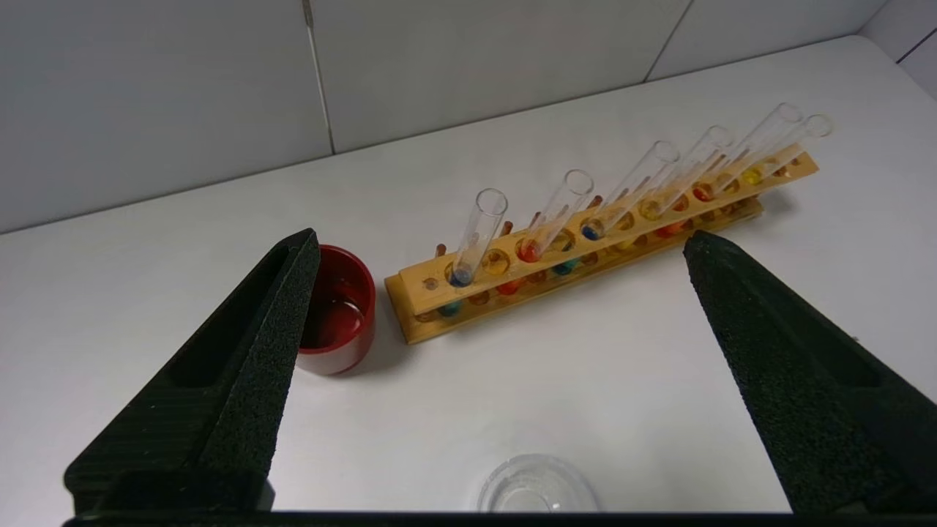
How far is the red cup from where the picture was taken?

0.409 meters

